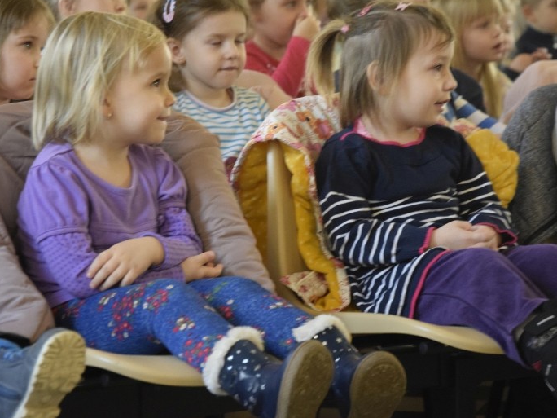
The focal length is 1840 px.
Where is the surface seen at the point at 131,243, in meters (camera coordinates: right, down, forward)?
(-0.27, 0.06, 3.41)

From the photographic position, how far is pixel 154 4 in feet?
16.5

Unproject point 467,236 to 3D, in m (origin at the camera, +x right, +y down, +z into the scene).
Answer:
(0.39, 0.06, 3.76)

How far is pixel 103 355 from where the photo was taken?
9.72 feet

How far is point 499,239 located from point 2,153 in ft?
3.64

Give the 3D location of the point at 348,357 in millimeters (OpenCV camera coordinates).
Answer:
(119, 250, 3094)

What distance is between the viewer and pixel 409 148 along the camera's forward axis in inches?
159

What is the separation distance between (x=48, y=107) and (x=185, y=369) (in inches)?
28.9

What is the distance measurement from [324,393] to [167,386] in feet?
1.25

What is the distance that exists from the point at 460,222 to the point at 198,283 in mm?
628

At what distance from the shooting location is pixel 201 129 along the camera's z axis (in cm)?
398

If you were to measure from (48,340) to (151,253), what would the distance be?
2.52 ft

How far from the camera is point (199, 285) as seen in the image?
11.4ft

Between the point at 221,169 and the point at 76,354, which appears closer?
the point at 76,354

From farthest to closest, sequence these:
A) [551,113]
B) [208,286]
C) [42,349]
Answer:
1. [551,113]
2. [208,286]
3. [42,349]

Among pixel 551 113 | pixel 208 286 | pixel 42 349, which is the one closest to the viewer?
pixel 42 349

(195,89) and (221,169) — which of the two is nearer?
(221,169)

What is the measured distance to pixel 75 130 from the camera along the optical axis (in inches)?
138

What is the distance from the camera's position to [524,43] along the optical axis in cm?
770

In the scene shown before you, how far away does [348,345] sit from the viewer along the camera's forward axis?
3.17 meters

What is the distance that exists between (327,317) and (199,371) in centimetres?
31

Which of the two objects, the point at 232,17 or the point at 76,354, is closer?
the point at 76,354

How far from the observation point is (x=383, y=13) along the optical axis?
4080 mm
